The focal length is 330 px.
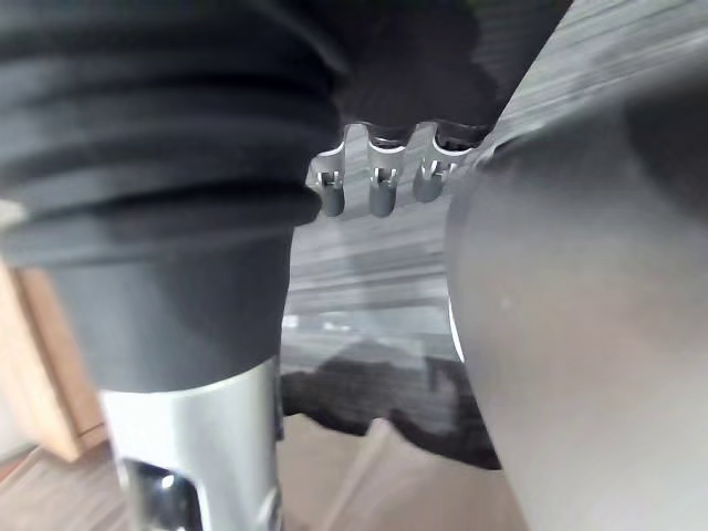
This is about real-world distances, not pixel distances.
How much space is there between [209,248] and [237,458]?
38 millimetres

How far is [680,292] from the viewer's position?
0.089m

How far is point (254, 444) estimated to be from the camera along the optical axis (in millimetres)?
64

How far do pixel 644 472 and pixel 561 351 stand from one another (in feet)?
0.119

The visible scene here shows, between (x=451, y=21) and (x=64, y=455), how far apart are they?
92.0 centimetres

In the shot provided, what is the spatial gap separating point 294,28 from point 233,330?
50mm

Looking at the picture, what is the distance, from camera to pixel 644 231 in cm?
9.9

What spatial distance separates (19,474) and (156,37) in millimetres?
929

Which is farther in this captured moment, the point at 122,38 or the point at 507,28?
the point at 507,28

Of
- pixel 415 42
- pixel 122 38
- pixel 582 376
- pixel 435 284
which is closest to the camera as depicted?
pixel 122 38

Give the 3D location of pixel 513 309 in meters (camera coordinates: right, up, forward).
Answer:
(0.064, -0.012, 0.128)

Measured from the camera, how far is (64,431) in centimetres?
64.5

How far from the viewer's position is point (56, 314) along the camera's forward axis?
66.4cm

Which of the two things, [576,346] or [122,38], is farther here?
[576,346]

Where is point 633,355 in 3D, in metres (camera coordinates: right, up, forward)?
(0.081, -0.022, 0.093)

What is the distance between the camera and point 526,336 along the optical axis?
0.121 metres

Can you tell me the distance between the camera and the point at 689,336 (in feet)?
0.280

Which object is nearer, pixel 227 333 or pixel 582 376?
pixel 227 333

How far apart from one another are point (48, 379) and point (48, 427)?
117 millimetres

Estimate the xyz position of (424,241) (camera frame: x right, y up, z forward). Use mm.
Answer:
(141, 64, 592)

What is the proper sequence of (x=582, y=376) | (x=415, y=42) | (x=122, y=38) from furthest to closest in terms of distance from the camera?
(x=582, y=376) > (x=415, y=42) > (x=122, y=38)

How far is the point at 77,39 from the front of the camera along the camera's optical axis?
39 millimetres

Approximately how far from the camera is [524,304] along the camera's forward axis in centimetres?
12.4
